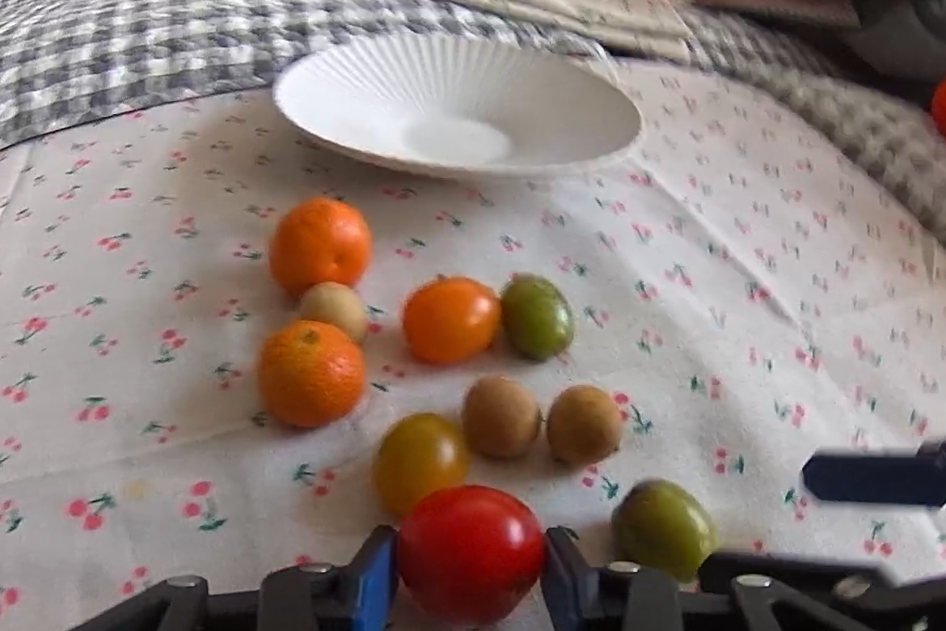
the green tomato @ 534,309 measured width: 2.8 cm.
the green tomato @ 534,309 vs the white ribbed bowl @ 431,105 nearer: The green tomato.
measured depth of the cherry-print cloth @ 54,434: 18.8 cm.
